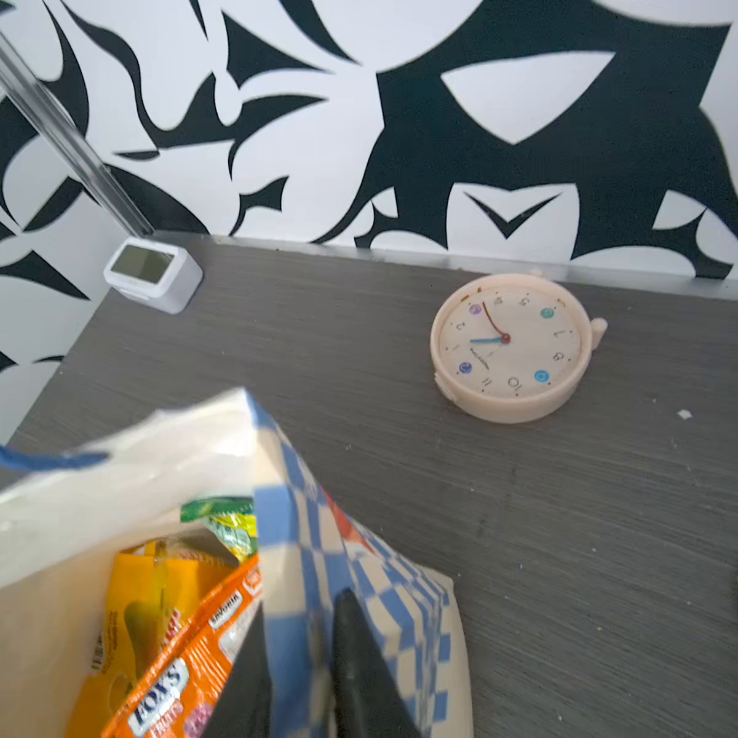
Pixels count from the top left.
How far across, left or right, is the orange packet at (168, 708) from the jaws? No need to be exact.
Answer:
left by 7 cm
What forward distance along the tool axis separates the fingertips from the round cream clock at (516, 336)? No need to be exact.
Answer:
27 cm
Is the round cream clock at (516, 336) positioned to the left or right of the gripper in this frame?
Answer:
right
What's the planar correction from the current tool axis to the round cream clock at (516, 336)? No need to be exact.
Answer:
right by 18 cm and down by 5 cm
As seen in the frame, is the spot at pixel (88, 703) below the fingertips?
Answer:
yes
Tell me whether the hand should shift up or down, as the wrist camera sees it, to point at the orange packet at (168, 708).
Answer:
down
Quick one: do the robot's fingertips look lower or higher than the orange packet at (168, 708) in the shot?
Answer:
higher
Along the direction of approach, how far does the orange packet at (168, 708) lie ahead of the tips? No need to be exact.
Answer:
6 cm
